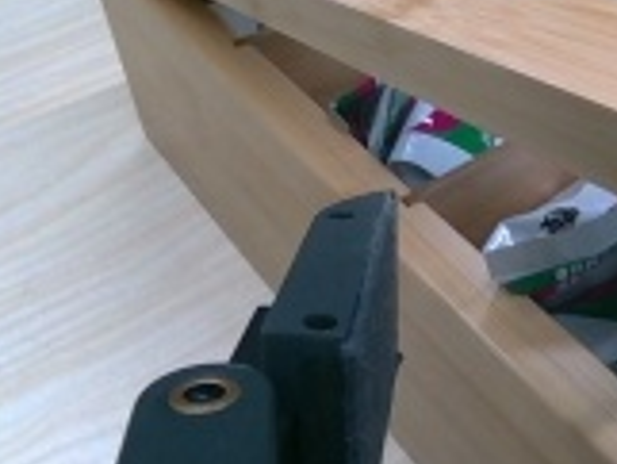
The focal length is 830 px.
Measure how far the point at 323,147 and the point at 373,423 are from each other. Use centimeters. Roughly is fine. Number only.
10
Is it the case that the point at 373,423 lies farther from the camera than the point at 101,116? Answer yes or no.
No
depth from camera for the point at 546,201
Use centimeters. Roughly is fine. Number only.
17
